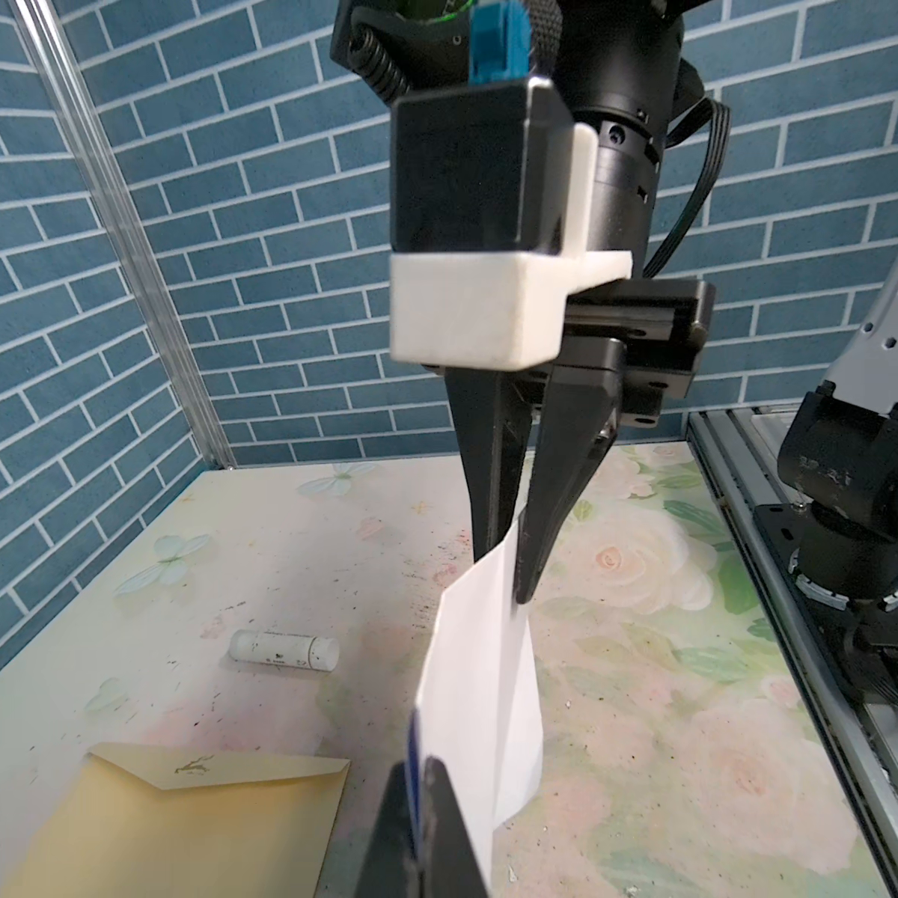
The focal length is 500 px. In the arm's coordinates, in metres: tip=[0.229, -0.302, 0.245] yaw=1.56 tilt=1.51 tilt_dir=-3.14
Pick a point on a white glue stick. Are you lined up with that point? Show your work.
White glue stick: at (285, 649)
Spot straight below the gripper: (409, 783)
Gap right in the picture ≈ -0.151 m
Gap up in the picture ≈ 0.257 m
Picture right, in the arm's axes = (cos(yaw), sin(yaw)) = (cos(1.56), sin(1.56)) = (0.011, 1.000)
Picture up, in the arm's axes = (-sin(yaw), cos(yaw)) = (-1.000, 0.011)
Move = gap right × picture right + gap up × picture up = -0.151 × (0.011, 1.000) + 0.257 × (-1.000, 0.011) = (-0.259, -0.148) m
Goal = tip + move = (0.229, -0.302) + (-0.259, -0.148) = (-0.030, -0.450) m
Length of the move = √((-0.259)² + (-0.148)²) = 0.298 m
Lined up (within 0.02 m)? 0.298 ≥ 0.02, so no
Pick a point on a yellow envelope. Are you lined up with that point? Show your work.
Yellow envelope: at (182, 816)
Spot straight below the gripper: (409, 783)
Gap right in the picture ≈ -0.210 m
Gap up in the picture ≈ 0.146 m, ignoring height (the point only appears below the landing spot because of the viewpoint)
Picture right, in the arm's axes = (cos(yaw), sin(yaw)) = (cos(1.56), sin(1.56)) = (0.011, 1.000)
Picture up, in the arm's axes = (-sin(yaw), cos(yaw)) = (-1.000, 0.011)
Move = gap right × picture right + gap up × picture up = -0.210 × (0.011, 1.000) + 0.146 × (-1.000, 0.011) = (-0.148, -0.208) m
Goal = tip + move = (0.229, -0.302) + (-0.148, -0.208) = (0.081, -0.510) m
Length of the move = √((-0.148)² + (-0.208)²) = 0.255 m
Lined up (within 0.02 m)? 0.255 ≥ 0.02, so no
